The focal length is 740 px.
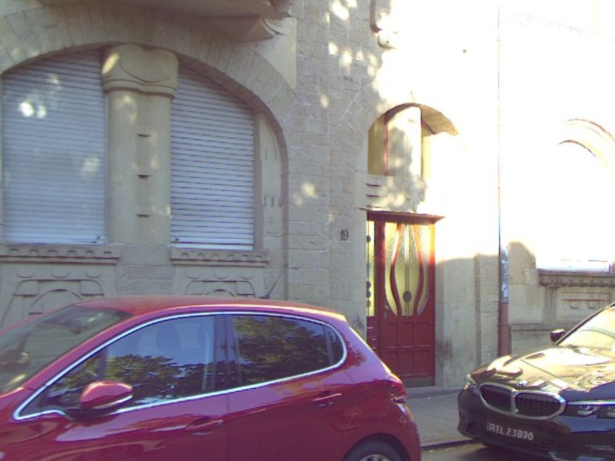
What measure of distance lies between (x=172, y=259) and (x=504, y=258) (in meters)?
5.47

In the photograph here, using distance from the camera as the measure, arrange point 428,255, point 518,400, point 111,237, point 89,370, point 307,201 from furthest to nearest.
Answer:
point 428,255, point 307,201, point 111,237, point 518,400, point 89,370

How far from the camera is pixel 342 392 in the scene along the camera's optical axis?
4529 millimetres

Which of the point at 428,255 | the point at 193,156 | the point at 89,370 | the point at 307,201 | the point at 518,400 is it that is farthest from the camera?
the point at 428,255

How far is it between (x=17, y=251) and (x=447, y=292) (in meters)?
6.11

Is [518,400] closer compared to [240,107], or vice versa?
[518,400]

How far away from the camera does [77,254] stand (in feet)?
23.0

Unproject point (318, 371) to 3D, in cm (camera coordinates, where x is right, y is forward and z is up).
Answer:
(6, 449, -83)

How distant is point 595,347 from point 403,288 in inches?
142

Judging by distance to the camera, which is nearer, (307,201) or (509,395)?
(509,395)

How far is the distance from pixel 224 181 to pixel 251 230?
612 mm

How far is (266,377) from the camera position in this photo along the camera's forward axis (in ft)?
14.0

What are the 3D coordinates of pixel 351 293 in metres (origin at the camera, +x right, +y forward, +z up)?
(0.53, 9.48, -0.78)

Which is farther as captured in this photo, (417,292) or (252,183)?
(417,292)

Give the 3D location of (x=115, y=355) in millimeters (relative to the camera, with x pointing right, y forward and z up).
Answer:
(-1357, 5065, -842)

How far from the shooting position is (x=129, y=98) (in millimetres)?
7515

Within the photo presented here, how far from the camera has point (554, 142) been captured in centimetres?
1233

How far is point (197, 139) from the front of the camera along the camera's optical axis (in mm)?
8160

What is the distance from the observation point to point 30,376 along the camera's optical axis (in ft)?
11.2

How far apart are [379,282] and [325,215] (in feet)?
5.23

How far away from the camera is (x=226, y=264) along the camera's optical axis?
8047 millimetres

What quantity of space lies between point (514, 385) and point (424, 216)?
4580mm

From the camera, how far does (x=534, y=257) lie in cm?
1196
